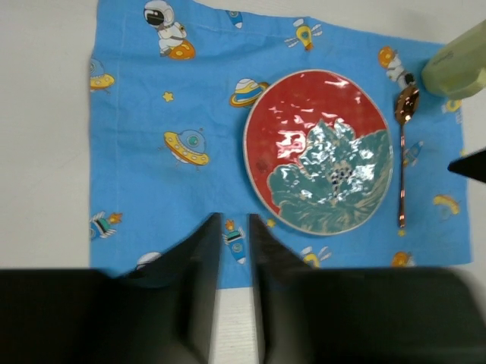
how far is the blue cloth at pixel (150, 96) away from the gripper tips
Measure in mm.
248 millimetres
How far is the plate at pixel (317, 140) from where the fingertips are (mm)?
277 millimetres
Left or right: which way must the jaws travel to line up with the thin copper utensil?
right
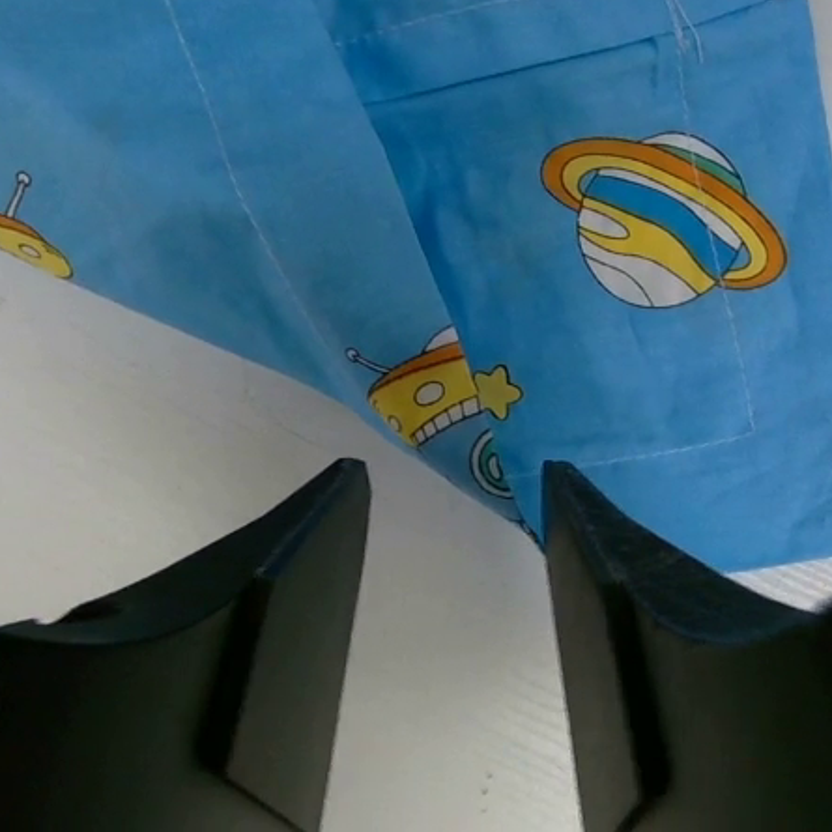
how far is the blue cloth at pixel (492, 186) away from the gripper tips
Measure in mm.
68 millimetres
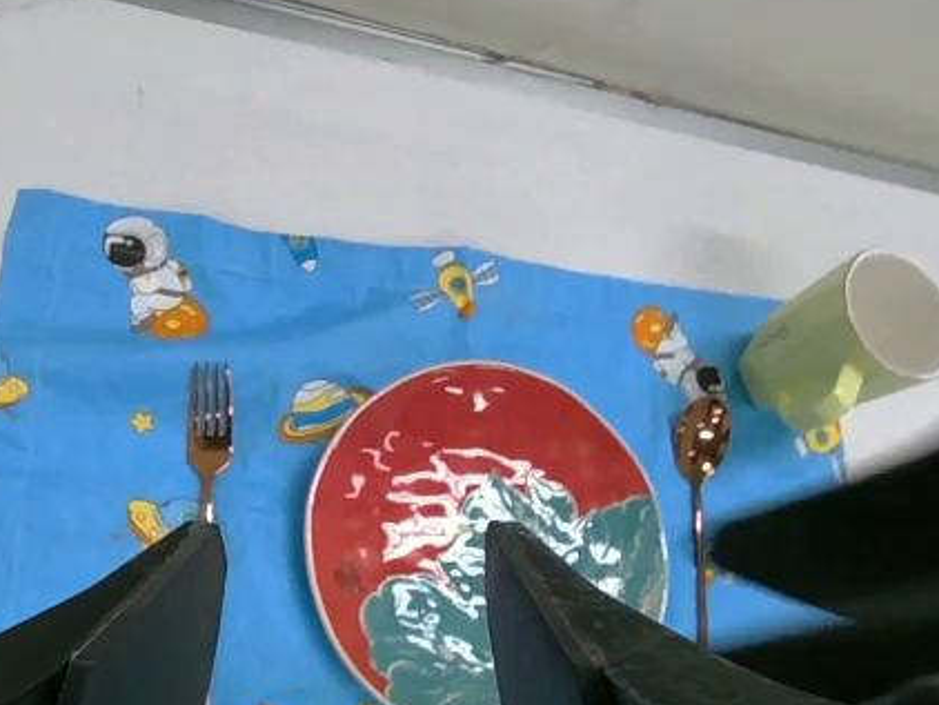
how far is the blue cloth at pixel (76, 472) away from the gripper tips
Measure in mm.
328 millimetres
